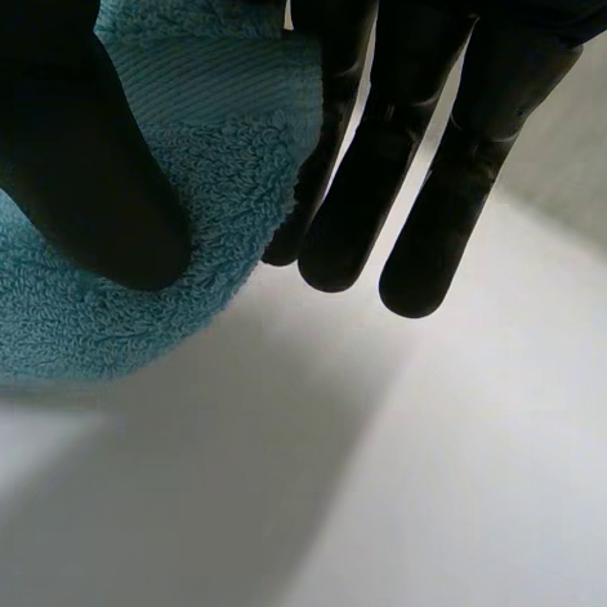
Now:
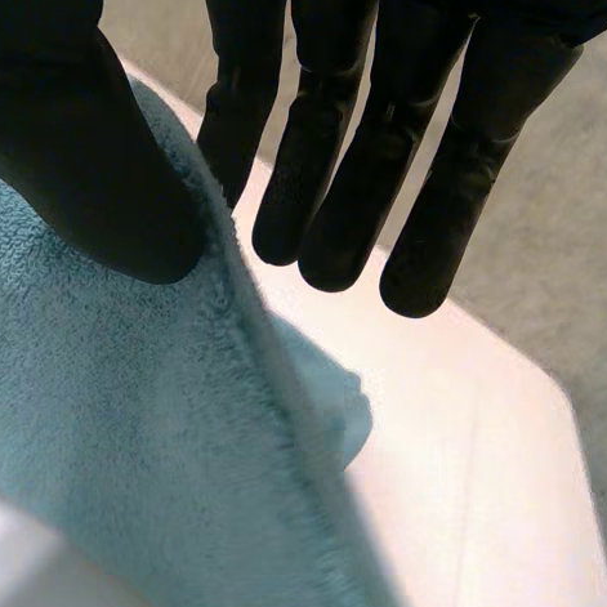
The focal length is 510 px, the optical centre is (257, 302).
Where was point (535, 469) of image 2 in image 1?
out of view
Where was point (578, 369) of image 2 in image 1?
out of view
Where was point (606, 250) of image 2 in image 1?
out of view
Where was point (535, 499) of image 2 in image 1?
out of view
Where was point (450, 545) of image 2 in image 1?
out of view
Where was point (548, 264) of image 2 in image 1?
out of view
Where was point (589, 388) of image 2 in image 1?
out of view
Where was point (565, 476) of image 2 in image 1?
out of view
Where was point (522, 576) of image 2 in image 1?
out of view
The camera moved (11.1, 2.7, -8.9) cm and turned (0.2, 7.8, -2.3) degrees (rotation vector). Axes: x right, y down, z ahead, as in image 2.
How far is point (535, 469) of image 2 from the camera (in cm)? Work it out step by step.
In image 1: out of view, so can't triangulate
Depth ≈ 43.2 cm
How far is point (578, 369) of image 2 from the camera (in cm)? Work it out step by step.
In image 1: out of view, so can't triangulate
Depth ≈ 63.1 cm
